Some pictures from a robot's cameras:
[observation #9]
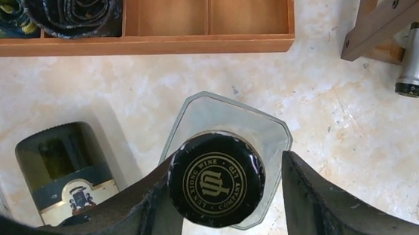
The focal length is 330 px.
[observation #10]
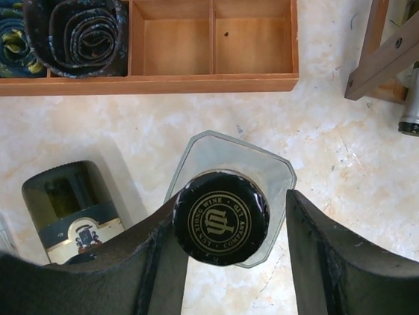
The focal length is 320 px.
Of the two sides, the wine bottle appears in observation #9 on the left.
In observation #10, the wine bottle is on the left.
